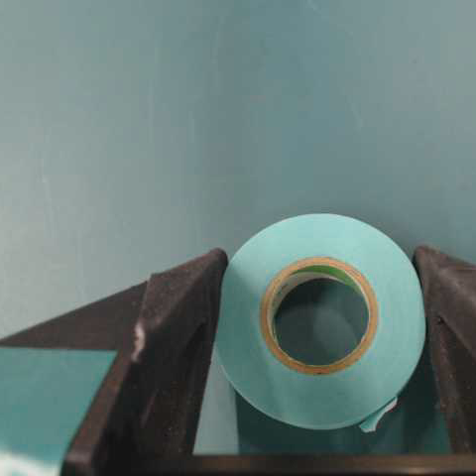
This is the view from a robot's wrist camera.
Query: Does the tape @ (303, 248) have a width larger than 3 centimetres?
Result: Yes.
